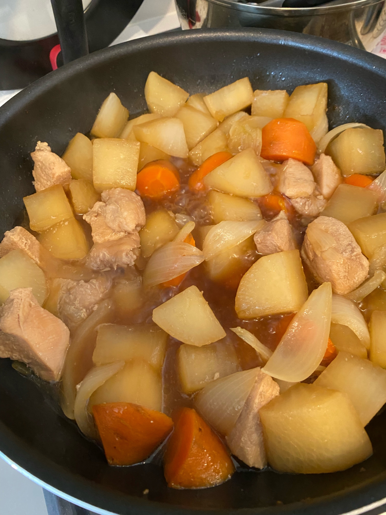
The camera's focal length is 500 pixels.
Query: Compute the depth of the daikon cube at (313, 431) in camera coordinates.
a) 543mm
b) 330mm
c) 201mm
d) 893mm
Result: c
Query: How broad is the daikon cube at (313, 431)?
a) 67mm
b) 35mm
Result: b
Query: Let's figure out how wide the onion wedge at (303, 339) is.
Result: 20mm.
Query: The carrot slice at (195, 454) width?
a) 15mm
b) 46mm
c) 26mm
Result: c
